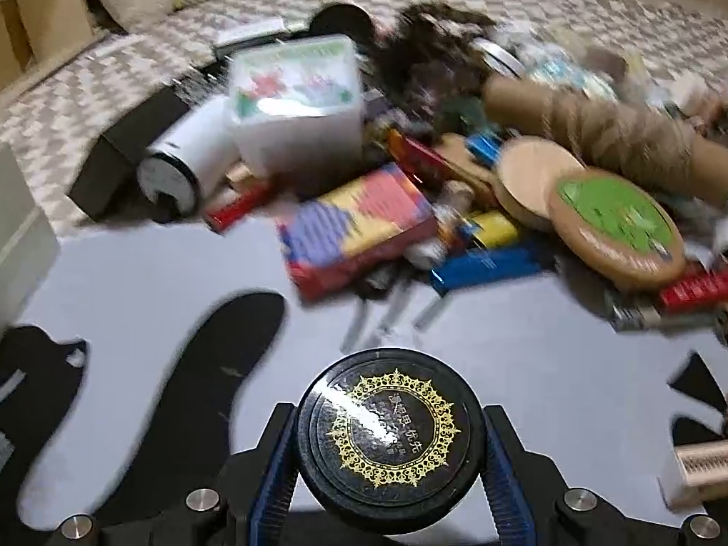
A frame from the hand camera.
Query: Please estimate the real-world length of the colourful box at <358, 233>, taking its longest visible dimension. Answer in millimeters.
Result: About 89 millimeters.
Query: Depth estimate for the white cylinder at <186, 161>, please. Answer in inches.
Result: About 11.6 inches from the camera.
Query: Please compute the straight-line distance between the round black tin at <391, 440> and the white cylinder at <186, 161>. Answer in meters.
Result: Close to 0.284 meters.
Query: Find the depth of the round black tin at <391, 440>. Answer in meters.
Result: 0.102 meters.
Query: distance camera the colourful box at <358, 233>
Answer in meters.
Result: Around 0.244 meters.
